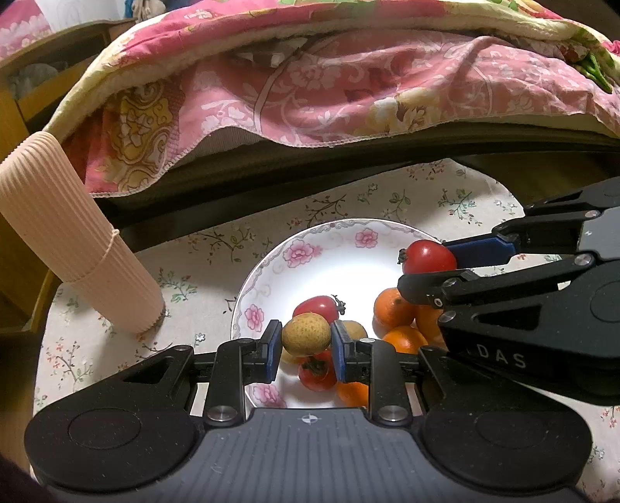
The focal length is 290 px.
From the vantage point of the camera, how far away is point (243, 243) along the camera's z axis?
275 mm

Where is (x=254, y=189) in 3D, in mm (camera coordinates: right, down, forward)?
(-48, -63, 247)

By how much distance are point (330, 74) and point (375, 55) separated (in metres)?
0.044

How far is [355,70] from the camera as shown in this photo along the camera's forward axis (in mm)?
195

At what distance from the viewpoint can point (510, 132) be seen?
267 mm

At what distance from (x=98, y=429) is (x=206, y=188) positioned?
0.786 feet

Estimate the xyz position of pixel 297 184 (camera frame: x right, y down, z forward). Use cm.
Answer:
(-1.1, -6.8, 25.3)

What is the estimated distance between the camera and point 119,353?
215 mm

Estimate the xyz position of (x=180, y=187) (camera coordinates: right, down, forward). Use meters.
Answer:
(-0.123, -0.071, 0.252)

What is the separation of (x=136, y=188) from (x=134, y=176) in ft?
0.034

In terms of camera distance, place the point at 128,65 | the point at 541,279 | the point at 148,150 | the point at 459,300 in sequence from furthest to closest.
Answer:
the point at 148,150 > the point at 128,65 > the point at 459,300 > the point at 541,279

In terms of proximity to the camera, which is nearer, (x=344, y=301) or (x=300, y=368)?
(x=300, y=368)

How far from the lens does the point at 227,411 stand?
0.201ft

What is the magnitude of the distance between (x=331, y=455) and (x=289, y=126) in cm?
21.2

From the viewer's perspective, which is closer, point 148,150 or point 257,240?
point 148,150

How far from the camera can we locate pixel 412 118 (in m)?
0.207

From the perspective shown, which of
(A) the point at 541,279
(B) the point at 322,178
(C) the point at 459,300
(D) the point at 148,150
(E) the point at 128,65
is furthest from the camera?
(B) the point at 322,178

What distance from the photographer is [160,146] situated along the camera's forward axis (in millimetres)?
201

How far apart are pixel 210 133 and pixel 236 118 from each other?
2.1 cm

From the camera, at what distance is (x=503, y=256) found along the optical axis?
13.0 cm

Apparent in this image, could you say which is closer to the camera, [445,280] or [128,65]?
[445,280]

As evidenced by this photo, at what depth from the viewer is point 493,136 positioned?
267mm

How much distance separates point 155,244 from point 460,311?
269mm
